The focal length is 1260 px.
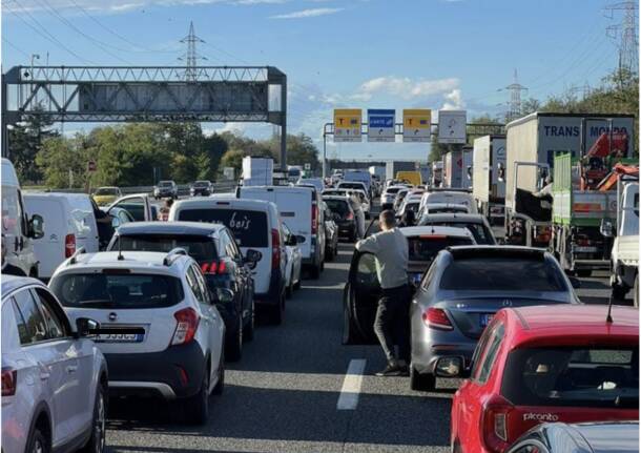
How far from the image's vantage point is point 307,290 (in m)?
24.9

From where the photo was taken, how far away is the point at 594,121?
34344 millimetres

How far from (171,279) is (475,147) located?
153ft

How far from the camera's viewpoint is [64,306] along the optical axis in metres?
10.9

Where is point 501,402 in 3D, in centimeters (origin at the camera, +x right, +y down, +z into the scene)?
(98, 95, 682)

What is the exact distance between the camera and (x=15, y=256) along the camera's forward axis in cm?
1752

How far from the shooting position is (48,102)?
7862 centimetres

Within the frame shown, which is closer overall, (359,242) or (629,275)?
(359,242)

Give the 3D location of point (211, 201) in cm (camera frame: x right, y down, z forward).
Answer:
(-160, -37, 1855)

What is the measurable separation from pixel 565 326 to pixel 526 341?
0.25 m

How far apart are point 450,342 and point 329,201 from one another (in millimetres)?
29066

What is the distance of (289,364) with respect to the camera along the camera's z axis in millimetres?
14555

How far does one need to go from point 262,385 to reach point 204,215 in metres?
6.00

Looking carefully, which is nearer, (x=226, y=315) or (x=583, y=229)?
(x=226, y=315)

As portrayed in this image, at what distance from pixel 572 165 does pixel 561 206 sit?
1121 millimetres

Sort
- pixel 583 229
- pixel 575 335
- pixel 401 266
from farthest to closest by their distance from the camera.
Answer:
1. pixel 583 229
2. pixel 401 266
3. pixel 575 335

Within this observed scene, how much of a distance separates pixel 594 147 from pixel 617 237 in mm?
8385

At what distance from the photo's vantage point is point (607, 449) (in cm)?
409

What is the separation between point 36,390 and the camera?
7.23 meters

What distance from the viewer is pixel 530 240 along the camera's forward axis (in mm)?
34188

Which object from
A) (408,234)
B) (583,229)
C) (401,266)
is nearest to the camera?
(401,266)

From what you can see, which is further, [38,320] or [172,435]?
[172,435]

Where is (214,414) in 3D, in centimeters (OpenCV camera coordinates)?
(-95, 169, 1133)
